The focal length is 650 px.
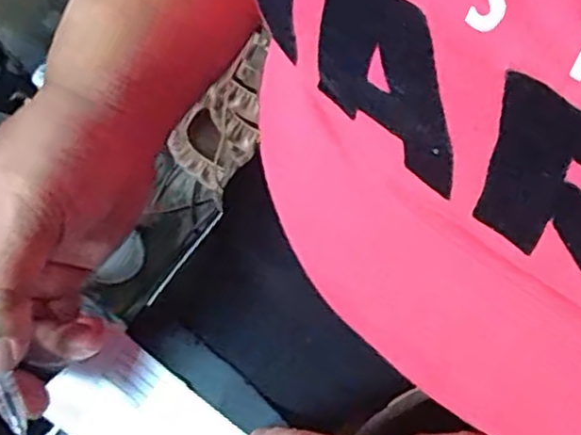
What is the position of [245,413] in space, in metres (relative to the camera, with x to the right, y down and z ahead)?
(-0.017, 0.086, 0.294)

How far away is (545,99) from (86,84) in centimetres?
20.7

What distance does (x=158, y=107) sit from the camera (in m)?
0.311

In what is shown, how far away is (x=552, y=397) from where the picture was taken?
22.0cm

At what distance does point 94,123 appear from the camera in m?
0.281

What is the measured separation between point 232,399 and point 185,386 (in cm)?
2.1

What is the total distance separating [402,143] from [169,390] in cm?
17.5

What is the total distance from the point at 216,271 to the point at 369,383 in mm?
100

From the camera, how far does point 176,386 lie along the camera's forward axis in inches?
11.87

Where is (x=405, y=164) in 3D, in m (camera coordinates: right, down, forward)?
(0.033, -0.015, 0.182)

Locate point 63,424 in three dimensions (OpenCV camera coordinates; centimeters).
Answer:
(-9.3, 9.0, 31.0)

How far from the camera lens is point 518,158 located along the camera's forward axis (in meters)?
0.147

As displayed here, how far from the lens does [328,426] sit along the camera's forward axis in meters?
0.292

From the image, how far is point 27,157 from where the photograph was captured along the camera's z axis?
0.268 metres

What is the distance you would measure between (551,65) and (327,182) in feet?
0.409

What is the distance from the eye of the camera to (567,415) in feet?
0.732

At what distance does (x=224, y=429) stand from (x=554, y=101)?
0.216 m

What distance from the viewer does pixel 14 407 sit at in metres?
0.271
